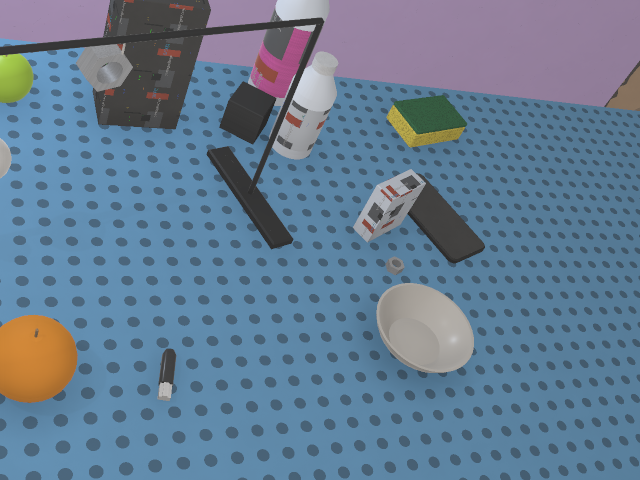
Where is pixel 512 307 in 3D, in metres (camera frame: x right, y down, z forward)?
(0.245, 0.086, 1.047)

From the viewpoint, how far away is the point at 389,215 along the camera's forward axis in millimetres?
1011

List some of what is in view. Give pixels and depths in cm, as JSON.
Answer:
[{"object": "phone", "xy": [444, 225], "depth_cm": 109.2}, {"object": "box", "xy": [388, 205], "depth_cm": 98.3}]

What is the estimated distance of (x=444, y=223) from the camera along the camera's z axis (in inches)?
43.09

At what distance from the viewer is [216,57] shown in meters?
1.569

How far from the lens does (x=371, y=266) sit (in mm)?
1007

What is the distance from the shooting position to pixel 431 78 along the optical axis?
176.4 centimetres

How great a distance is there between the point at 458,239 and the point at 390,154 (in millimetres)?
167

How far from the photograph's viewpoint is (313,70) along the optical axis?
100.8cm

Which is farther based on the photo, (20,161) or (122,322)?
(20,161)

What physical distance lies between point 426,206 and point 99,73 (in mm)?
515

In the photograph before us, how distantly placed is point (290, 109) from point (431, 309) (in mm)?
305

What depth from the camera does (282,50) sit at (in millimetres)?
1079

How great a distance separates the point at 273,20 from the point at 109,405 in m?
0.549

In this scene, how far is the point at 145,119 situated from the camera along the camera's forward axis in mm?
1016

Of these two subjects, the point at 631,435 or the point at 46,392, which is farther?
the point at 631,435

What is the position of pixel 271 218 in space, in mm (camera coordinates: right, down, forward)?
(-58, -26, 984)

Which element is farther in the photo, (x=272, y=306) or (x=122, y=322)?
(x=272, y=306)
